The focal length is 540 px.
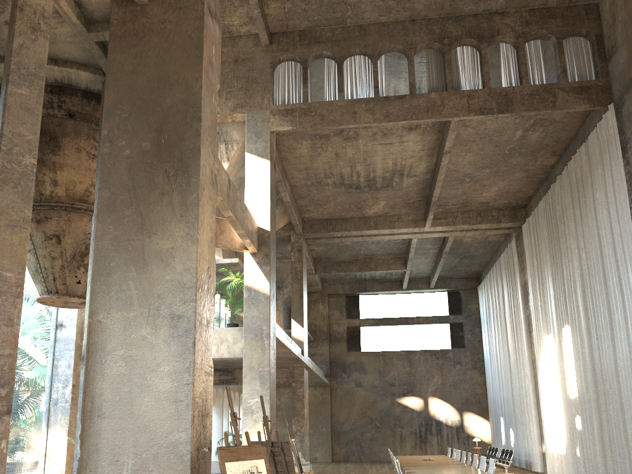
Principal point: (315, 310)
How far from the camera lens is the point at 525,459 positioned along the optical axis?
66.2 feet

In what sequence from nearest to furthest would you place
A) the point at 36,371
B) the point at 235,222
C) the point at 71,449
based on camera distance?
1. the point at 235,222
2. the point at 71,449
3. the point at 36,371

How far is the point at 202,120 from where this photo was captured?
5680 mm

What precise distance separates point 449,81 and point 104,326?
10883 millimetres

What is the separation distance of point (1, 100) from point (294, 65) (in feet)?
32.8

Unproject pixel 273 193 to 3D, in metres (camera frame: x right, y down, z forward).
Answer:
(-1.05, -2.85, 13.24)

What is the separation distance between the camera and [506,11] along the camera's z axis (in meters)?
13.2

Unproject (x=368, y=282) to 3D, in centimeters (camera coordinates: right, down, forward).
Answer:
(283, -147, 2909)

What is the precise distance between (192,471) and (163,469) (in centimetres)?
27

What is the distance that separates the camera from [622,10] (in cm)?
1183

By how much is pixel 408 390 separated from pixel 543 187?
13.5 metres

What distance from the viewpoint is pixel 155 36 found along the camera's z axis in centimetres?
594

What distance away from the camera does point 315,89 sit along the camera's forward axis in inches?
770

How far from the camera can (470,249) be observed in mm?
24066

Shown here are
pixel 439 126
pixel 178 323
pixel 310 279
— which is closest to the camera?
pixel 178 323

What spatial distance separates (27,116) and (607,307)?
12.3m

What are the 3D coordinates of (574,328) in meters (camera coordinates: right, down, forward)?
(7.12, 0.50, 14.95)

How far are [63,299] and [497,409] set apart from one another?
20887 millimetres

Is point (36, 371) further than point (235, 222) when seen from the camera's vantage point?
Yes

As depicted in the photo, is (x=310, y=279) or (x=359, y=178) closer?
(x=359, y=178)

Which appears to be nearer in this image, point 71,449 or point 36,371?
point 71,449

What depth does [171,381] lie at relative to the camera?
5.10 meters

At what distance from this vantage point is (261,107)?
1338 cm
